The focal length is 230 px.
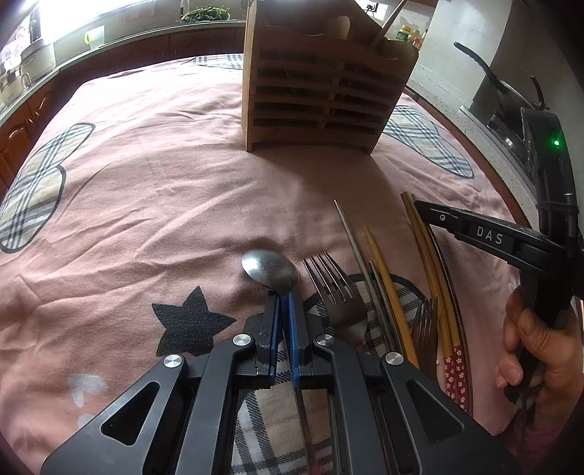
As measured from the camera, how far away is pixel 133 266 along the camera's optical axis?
4.64 inches

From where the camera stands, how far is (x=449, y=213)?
14.4cm

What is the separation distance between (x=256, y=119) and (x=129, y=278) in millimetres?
155

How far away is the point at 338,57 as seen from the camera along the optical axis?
0.128 metres

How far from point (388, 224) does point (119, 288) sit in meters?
0.199

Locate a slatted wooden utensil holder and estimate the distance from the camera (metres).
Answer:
[325,91], 0.157 metres

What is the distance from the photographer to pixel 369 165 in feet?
0.699

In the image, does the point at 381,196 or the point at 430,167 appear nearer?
the point at 381,196

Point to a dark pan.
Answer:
(511, 91)

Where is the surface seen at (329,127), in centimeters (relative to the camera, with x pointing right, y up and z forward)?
(4.6, 10.7, 19.3)

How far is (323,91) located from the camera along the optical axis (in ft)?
0.514

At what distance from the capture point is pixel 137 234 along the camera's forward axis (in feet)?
0.425

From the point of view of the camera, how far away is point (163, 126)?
0.653 feet

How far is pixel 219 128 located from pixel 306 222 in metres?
0.140

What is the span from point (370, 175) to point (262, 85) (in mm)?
130

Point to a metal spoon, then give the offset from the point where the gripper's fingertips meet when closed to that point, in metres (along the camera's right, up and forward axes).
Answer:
[269,270], offset (-0.006, 0.017, -0.003)

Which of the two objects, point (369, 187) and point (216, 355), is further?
point (369, 187)

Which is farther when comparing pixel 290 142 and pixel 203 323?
pixel 290 142

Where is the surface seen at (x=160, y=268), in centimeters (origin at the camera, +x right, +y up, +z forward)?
(-7.3, -1.7, 12.2)

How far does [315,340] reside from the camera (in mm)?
78

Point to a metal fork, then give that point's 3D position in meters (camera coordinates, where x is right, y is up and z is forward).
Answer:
(330, 285), at (0.030, -0.028, 0.134)
